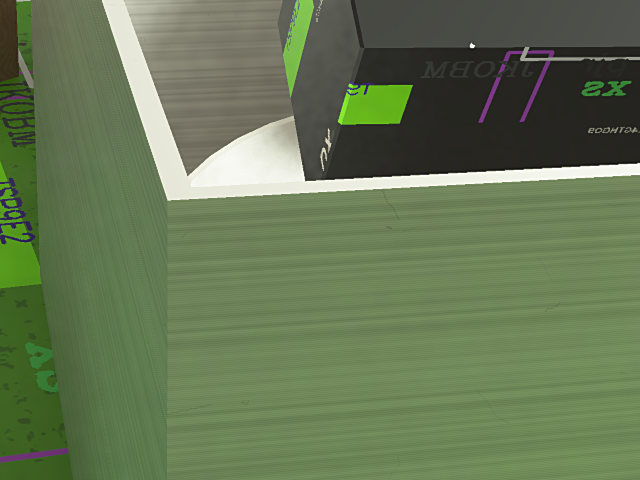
point (379, 343) depth (from camera) (mm) ... 331
point (405, 93) distance to camera (mm) ... 415
camera range to point (330, 397) (mm) ... 334
point (264, 17) z-depth (mm) ... 719
point (204, 19) camera distance (mm) ... 714
range point (204, 19) to point (617, 383) (mm) ... 400
d(point (379, 343), point (405, 93)) (mm) ... 100
depth at point (617, 383) (mm) ... 347
